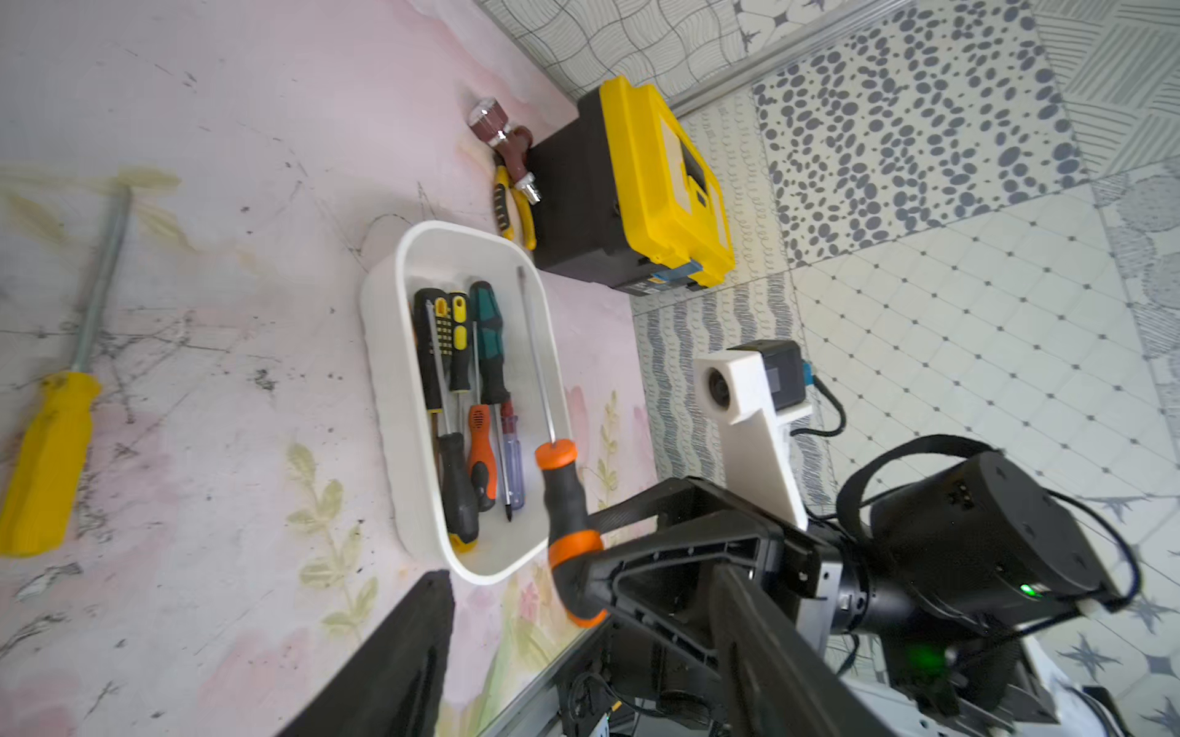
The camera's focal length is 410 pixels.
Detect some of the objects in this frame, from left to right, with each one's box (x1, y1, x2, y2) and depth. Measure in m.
white plastic bin: [360, 221, 571, 585], 0.350 m
black screwdriver: [412, 288, 451, 421], 0.324 m
black screwdriver: [428, 308, 478, 552], 0.323 m
black screwdriver: [449, 292, 471, 393], 0.356 m
green and black screwdriver: [468, 281, 525, 520], 0.378 m
yellow pliers: [492, 154, 537, 251], 0.463 m
black and yellow toolbox: [528, 77, 735, 295], 0.426 m

